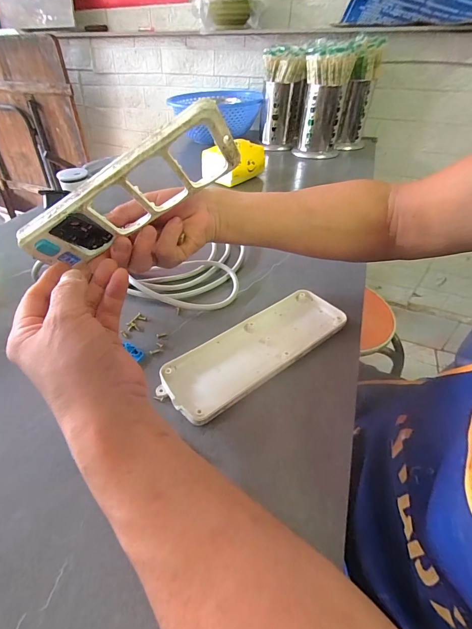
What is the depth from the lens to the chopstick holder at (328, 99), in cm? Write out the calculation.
Edge pixels: (332, 40), (316, 159)
Real span across the view ~ 30.2 cm
Span in the image = sqrt((332 - 316)**2 + (159 - 40)**2) = 120 px
Focal length ~ 320 px
Distance = focal length * real span / span in the image = 320 * 30.2 / 120 = 80.5 cm
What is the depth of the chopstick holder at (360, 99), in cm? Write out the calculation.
Edge pixels: (371, 36), (349, 150)
Real span across the view ~ 30.0 cm
Span in the image = sqrt((371 - 349)**2 + (150 - 36)**2) = 116 px
Distance = focal length * real span / span in the image = 320 * 30.0 / 116 = 82.8 cm
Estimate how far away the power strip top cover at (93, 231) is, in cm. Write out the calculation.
Edge pixels: (39, 261), (227, 126)
Real span across the view ~ 20.1 cm
Span in the image = sqrt((227 - 39)**2 + (261 - 126)**2) = 231 px
Distance = focal length * real span / span in the image = 320 * 20.1 / 231 = 27.8 cm
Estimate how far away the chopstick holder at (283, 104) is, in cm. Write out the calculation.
Edge pixels: (285, 46), (281, 151)
Real span across the view ~ 28.8 cm
Span in the image = sqrt((285 - 281)**2 + (151 - 46)**2) = 105 px
Distance = focal length * real span / span in the image = 320 * 28.8 / 105 = 87.8 cm
